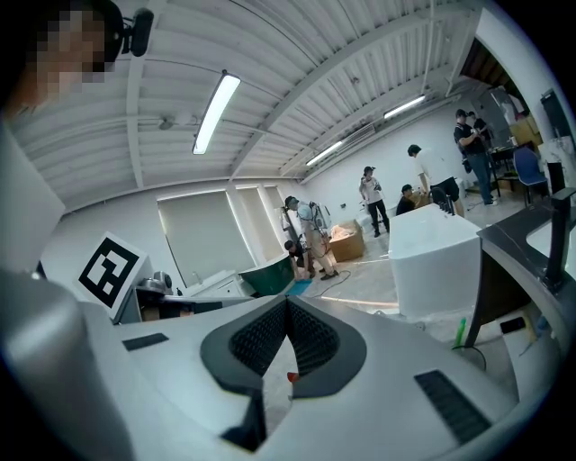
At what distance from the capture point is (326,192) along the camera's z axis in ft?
15.562

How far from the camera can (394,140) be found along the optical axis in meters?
2.836

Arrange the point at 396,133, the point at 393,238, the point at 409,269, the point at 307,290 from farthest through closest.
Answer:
the point at 396,133 → the point at 307,290 → the point at 393,238 → the point at 409,269

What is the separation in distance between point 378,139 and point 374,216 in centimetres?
242.6

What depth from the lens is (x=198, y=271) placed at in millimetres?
2225

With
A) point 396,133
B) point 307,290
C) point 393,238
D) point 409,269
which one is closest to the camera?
point 409,269

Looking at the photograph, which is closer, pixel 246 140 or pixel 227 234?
pixel 246 140

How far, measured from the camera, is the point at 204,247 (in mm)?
2439

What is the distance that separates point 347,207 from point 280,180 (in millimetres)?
2496

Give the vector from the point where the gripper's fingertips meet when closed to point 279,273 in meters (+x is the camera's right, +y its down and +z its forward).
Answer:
(-0.134, 0.790, 2.409)

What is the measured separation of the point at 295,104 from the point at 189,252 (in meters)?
3.065

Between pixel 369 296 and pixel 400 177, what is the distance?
361.9 centimetres

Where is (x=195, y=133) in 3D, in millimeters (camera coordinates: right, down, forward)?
(-1400, -1471, 1596)

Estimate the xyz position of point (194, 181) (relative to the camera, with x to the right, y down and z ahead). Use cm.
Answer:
(-190.0, -98.9, 240.7)

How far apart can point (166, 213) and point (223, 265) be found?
1529mm

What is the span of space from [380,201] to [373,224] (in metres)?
0.600

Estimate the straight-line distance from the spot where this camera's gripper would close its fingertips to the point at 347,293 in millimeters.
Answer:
1838

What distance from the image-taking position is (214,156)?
7.573ft

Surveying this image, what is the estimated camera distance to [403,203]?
2.328 metres

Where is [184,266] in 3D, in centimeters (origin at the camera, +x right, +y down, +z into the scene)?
(-186.5, 67.0, 207.5)

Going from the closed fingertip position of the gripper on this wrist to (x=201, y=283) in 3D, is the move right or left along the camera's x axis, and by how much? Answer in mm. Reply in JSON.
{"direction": "left", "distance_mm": 1449}

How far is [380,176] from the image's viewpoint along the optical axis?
3.431m

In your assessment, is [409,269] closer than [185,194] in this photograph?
Yes

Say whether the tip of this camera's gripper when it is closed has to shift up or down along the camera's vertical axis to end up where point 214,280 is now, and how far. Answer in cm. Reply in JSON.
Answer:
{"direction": "down", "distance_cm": 74.6}

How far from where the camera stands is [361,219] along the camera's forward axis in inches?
150.67

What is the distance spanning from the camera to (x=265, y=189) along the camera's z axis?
386.8 cm

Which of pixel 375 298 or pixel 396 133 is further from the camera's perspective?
pixel 396 133
